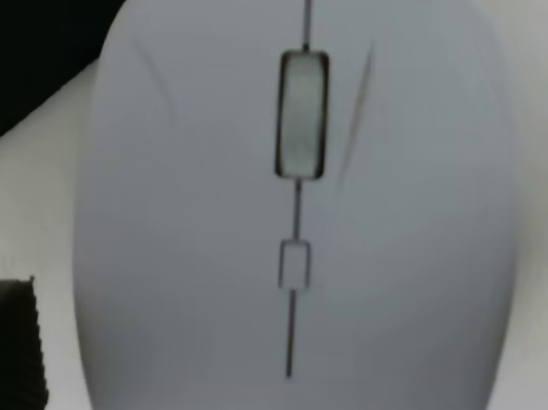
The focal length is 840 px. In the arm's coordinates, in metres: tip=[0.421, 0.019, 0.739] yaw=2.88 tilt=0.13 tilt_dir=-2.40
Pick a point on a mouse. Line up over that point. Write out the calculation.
Mouse: at (297, 172)
Spot straight below the gripper: (314, 300)
Gap right in the image ~ -0.003 m
Gap up in the image ~ 0.023 m
Image right, in the arm's axes = (cos(yaw), sin(yaw)) = (cos(2.88), sin(2.88)) = (-0.966, 0.259)
Image up, in the arm's axes = (-sin(yaw), cos(yaw)) = (-0.259, -0.966)
Move = gap right * image right + gap up * image up = -0.003 * (-0.966, 0.259) + 0.023 * (-0.259, -0.966) = (-0.003, -0.023) m
New position = tip + move = (0.421, 0.019) + (-0.003, -0.023) = (0.418, -0.004) m
Length of the move = sqrt((-0.003)**2 + (-0.023)**2) = 0.023 m
Lined up to begin with (within 0.02 m)? 0.023 >= 0.02, so no
